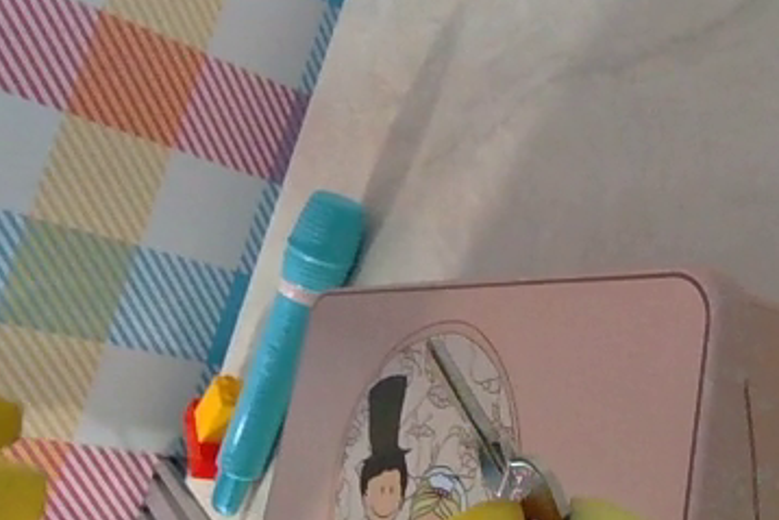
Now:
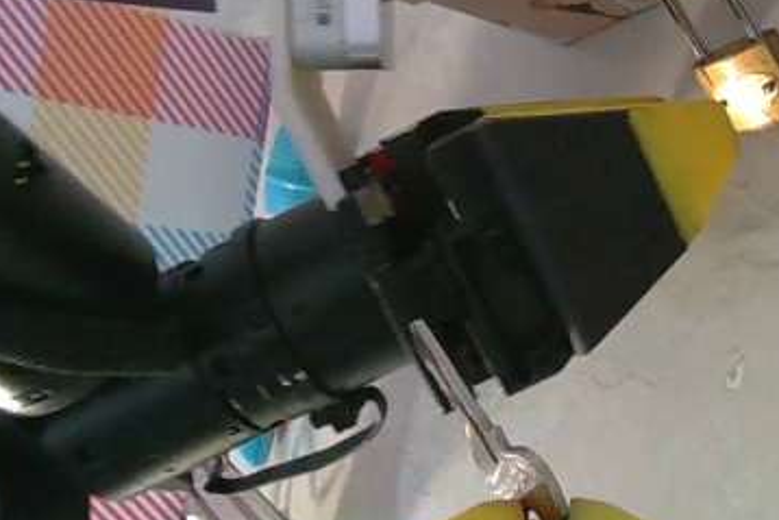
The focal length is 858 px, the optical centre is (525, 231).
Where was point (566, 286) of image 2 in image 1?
moved
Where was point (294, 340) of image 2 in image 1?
moved
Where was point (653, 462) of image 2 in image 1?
out of view
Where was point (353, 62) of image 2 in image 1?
moved
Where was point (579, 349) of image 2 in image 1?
moved
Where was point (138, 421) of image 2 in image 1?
moved
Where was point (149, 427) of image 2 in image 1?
moved
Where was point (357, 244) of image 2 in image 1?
moved
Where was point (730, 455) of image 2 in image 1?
out of view
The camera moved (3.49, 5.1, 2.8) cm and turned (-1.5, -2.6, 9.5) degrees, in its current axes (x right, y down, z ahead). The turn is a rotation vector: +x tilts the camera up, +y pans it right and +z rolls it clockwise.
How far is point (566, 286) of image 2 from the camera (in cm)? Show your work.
Match in image 1: it moved, so can't triangulate
Depth by eye ≈ 19.0 cm
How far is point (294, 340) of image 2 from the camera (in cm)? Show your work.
Match in image 1: it moved, so can't triangulate
Depth by eye ≈ 21.2 cm
